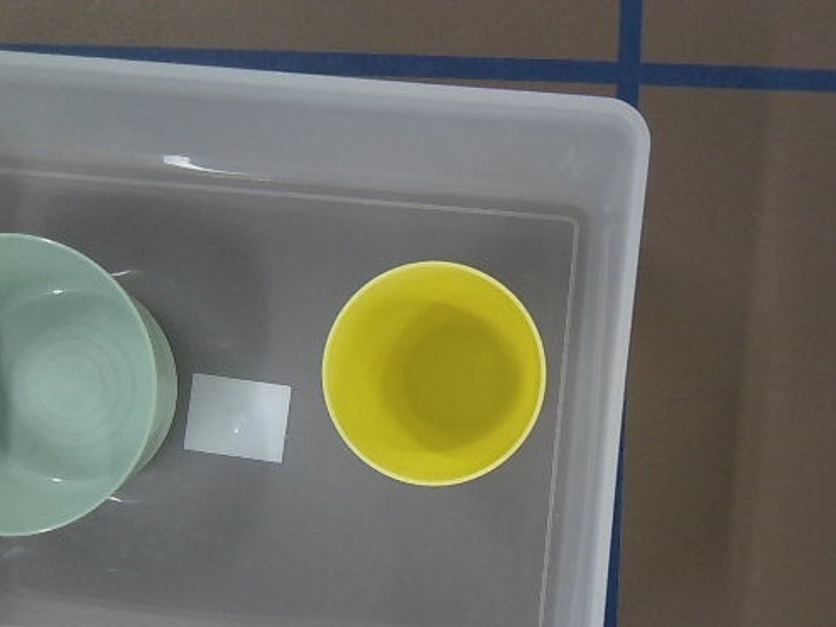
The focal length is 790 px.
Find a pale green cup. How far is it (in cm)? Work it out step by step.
Location: (44, 406)
Opposite edges: (75, 250), (75, 521)
Size in pixels = 521 − 250 = 271 px
Physical size ≈ 11.0 cm
Distance from the camera = focal length × physical size ÷ size in pixels = 790 × 11.0 ÷ 271 = 32.1 cm
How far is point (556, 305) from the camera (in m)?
0.35
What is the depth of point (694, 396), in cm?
34.8
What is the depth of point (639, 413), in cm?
34.9
